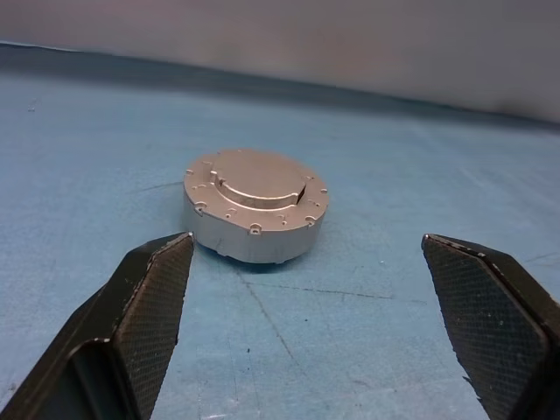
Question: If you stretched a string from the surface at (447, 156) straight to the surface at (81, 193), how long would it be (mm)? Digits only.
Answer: 389

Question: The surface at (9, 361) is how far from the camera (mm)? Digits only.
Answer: 138

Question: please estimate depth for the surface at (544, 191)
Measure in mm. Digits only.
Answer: 390

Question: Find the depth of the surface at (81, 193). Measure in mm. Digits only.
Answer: 231

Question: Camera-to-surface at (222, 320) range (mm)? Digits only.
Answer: 173

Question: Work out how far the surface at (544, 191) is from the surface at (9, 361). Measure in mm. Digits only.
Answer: 488

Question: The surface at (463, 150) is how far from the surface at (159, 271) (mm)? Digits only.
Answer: 462

